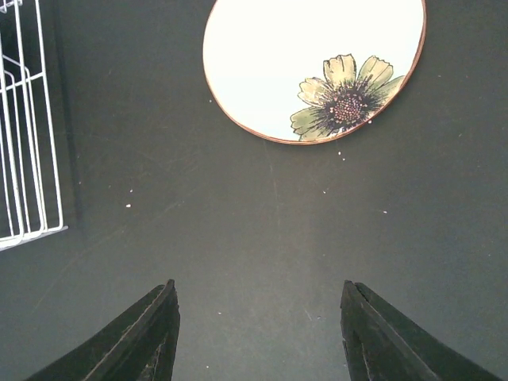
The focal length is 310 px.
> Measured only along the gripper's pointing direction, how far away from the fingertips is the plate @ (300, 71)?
0.248 m.
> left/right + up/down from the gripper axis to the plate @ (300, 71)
0.040 m right; 0.045 m up.
